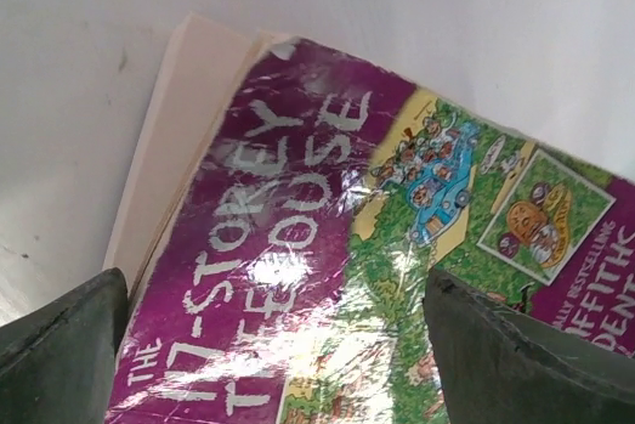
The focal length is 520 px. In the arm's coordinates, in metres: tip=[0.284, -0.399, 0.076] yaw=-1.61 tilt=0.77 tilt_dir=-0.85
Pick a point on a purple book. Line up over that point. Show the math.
Purple book: at (363, 186)
Spot straight below the gripper: (272, 274)
Gap right in the image ~ 0.027 m
Gap up in the image ~ 0.024 m
Image right, in the arm's axes = (cos(yaw), sin(yaw)) = (cos(-1.61), sin(-1.61)) = (-0.039, -0.999)
Image up, in the arm's axes = (-sin(yaw), cos(yaw)) = (0.999, -0.039)
Move = gap right * image right + gap up * image up = 0.027 * (-0.039, -0.999) + 0.024 * (0.999, -0.039) = (0.023, -0.028) m
Target = tip + move = (0.284, -0.399) + (0.023, -0.028) = (0.307, -0.427) m
Distance to move = sqrt(0.023**2 + (-0.028)**2) = 0.036 m
Already lined up (within 0.02 m)? 0.036 >= 0.02, so no
